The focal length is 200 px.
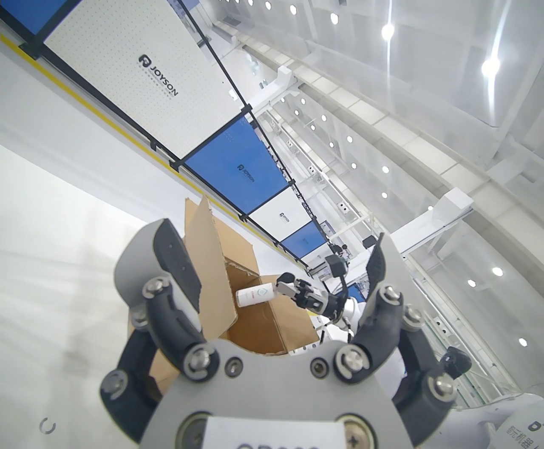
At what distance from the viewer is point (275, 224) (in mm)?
4299

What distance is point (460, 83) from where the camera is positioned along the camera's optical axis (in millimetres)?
5645

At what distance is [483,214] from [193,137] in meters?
8.580

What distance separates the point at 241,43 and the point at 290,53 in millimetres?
2338

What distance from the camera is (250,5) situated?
8.503 m

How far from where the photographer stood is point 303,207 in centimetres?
420.8

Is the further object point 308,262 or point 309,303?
point 308,262

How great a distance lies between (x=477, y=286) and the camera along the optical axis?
7588mm

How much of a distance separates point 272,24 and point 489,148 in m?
10.132

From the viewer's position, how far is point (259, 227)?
13.727 feet

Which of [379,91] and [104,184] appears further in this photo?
[379,91]

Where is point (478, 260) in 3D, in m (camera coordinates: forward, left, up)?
(7.070, -7.489, -1.310)

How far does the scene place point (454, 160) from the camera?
683.0cm

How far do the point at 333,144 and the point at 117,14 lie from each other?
9.051 metres

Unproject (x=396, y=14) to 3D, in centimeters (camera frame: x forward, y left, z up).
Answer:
(560.1, -366.0, 648.0)

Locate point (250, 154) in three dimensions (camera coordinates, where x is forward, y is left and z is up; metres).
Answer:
(2.820, 0.360, 0.989)

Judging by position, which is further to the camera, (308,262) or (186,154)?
(308,262)

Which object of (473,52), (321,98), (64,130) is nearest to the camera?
(64,130)

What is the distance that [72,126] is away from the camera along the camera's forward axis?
54.59 inches

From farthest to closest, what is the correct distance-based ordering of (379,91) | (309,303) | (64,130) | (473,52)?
(379,91) → (473,52) → (64,130) → (309,303)

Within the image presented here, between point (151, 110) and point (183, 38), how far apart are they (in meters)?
0.726

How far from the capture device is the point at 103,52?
152.2 centimetres

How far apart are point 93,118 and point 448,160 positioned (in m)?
9.378
